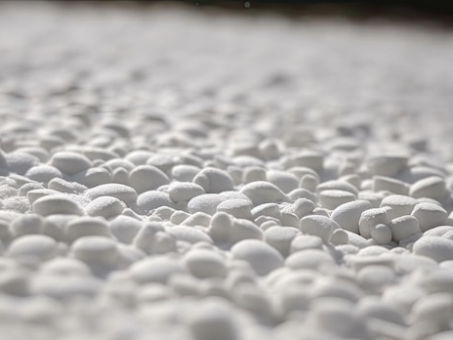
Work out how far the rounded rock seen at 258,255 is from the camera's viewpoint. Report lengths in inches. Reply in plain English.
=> Seen from the camera, the rounded rock seen at 258,255 lies at a depth of 13.3 in.
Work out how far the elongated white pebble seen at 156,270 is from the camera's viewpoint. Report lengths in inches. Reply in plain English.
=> Seen from the camera, the elongated white pebble seen at 156,270 lies at a depth of 12.6 in.
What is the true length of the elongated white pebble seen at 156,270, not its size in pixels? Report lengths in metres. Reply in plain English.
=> The overall length of the elongated white pebble seen at 156,270 works out to 0.018 m.
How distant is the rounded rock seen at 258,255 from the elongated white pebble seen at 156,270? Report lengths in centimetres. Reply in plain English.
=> The elongated white pebble seen at 156,270 and the rounded rock seen at 258,255 sit about 4.0 cm from each other.
